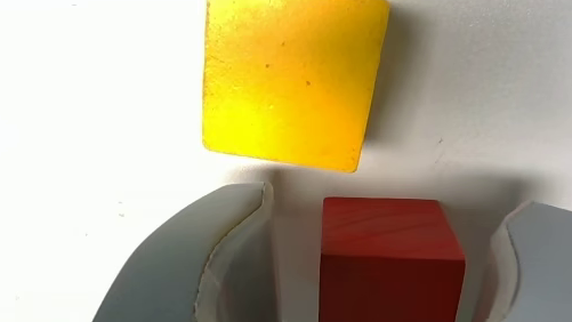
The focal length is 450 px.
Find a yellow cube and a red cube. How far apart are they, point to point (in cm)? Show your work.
Yellow cube: pixel (291, 73), depth ≈ 10.4 cm
Red cube: pixel (391, 278), depth ≈ 11.7 cm
Gap across the image ≈ 5.6 cm
Depth gap = 11.7 - 10.4 = 1.3 cm
Distance = √(gap across the image² + depth gap²) = √(5.6² + 1.3²) = 5.7 cm
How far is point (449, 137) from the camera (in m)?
0.144
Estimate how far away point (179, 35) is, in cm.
14.1
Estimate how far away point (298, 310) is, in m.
0.185
